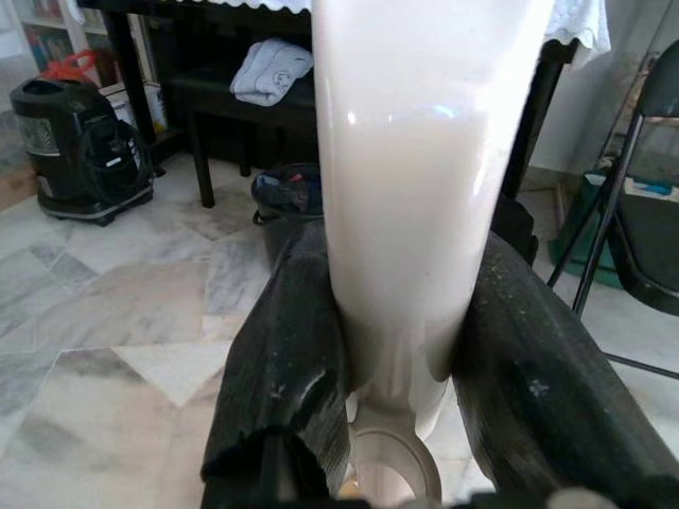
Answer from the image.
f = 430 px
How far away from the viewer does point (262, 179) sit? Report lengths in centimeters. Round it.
111 cm
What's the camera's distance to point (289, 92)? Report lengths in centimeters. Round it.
112 cm
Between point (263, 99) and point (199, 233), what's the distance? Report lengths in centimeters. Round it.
49 cm
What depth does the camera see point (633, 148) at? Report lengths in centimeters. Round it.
83 cm
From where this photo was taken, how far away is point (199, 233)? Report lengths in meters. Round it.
1.36 m
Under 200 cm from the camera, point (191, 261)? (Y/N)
Y
